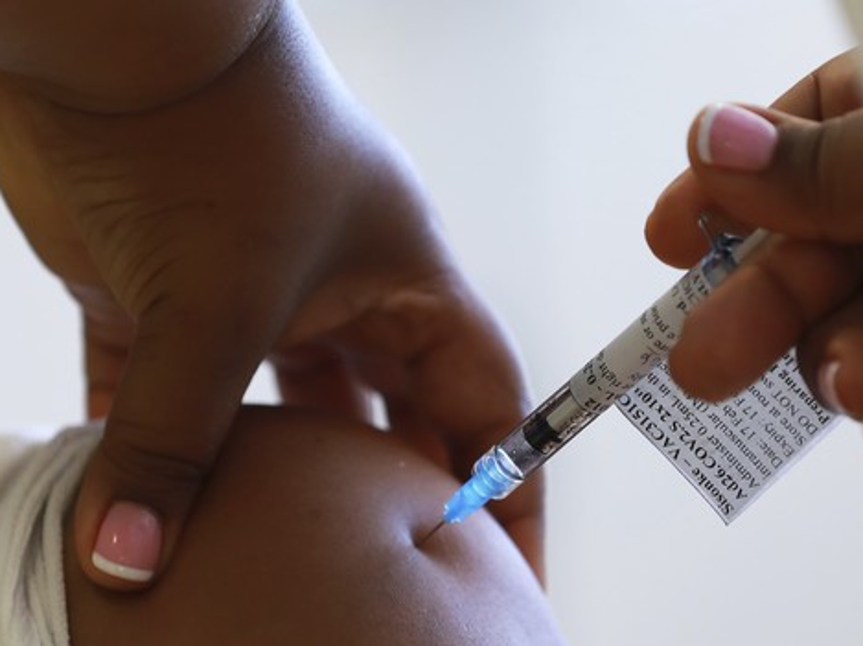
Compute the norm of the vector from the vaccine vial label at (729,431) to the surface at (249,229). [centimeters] Around 11.7 centimeters
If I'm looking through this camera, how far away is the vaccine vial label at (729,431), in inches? Around 15.5 inches
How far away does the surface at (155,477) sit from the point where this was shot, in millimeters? Around 422 millimeters
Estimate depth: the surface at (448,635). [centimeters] Around 41.0 centimeters
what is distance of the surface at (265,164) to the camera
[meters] Around 0.432 meters
